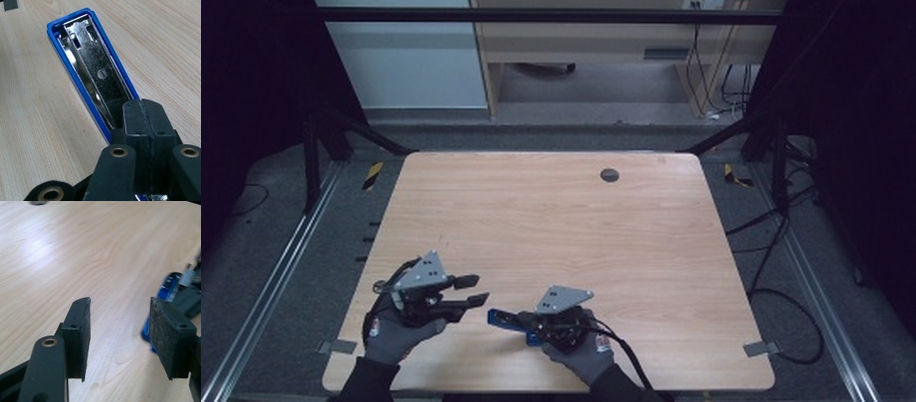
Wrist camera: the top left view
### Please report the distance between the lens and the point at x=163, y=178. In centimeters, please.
7.4

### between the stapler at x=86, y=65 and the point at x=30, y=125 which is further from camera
point at x=30, y=125

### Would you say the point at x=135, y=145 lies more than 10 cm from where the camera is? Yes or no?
No

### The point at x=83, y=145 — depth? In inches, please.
6.9

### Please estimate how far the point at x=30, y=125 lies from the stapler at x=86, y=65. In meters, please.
0.122

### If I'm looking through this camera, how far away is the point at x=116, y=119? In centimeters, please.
10.0

